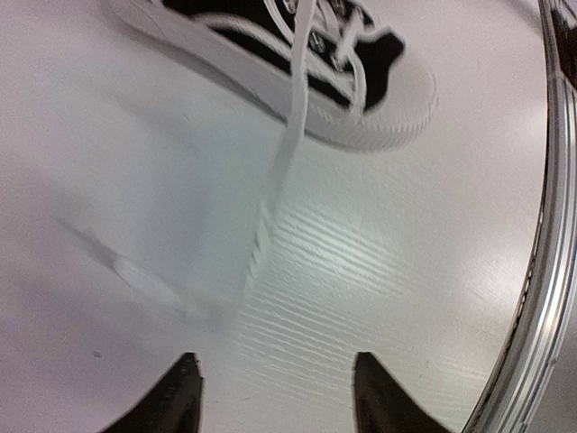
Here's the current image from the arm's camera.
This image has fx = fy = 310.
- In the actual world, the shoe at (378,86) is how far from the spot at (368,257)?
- 11 cm
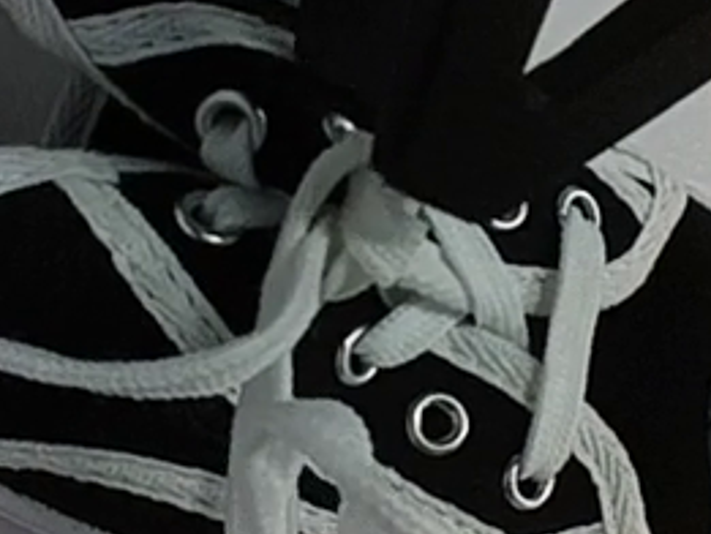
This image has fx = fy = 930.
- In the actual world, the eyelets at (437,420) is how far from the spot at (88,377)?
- 5 cm
